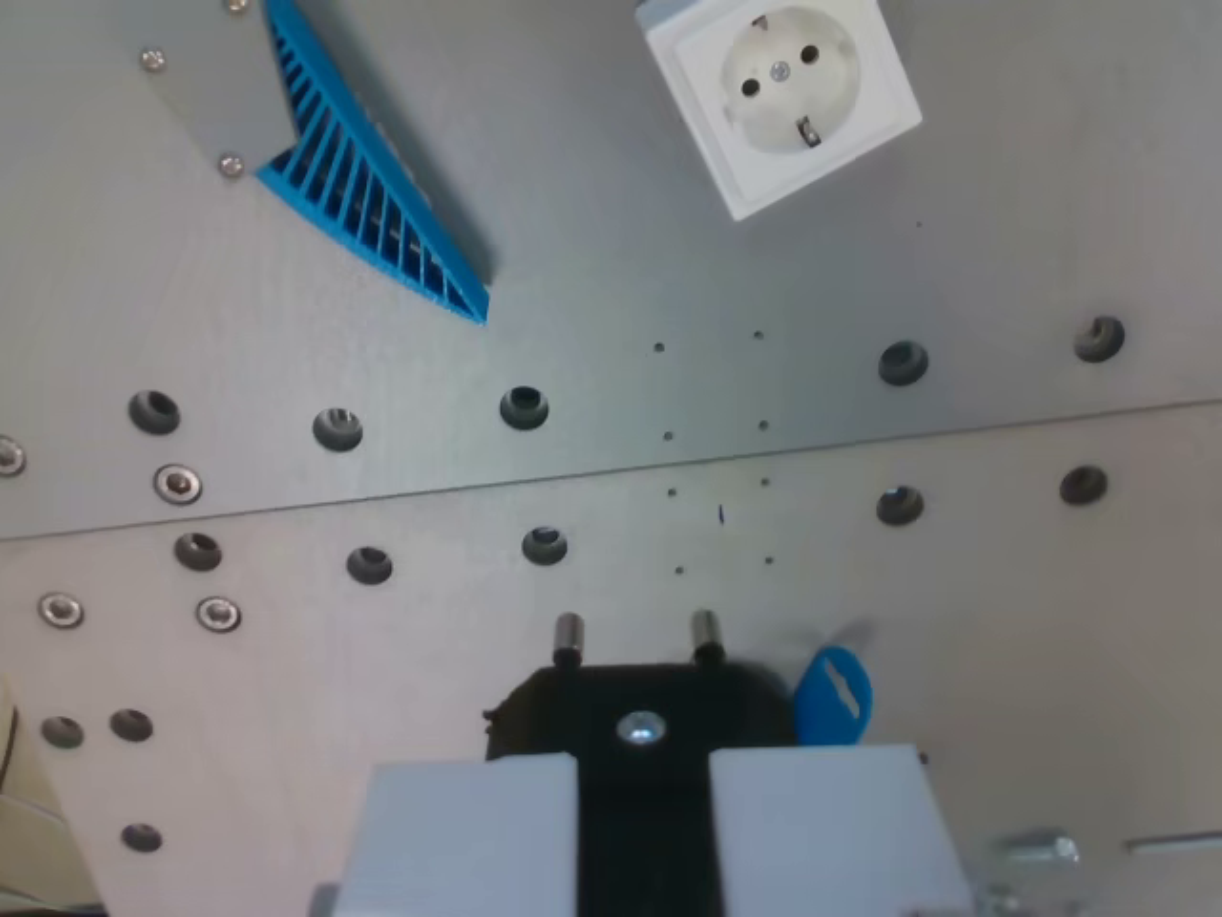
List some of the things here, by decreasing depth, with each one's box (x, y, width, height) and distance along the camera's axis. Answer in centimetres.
- metal rod: [1123, 831, 99, 23], 54.3 cm
- blue plastic loop: [794, 646, 79, 99], 47.3 cm
- metal bolt: [195, 596, 46, 38], 46.9 cm
- metal bolt: [38, 592, 46, 38], 46.7 cm
- metal bolt: [155, 464, 47, 42], 44.0 cm
- metal bolt: [0, 436, 27, 42], 43.3 cm
- blue plastic bracket: [260, 0, 229, 323], 36.1 cm
- white power socket: [636, 0, 286, 220], 34.7 cm
- metal bolt: [218, 153, 26, 27], 34.4 cm
- metal bolt: [139, 48, 27, 25], 32.9 cm

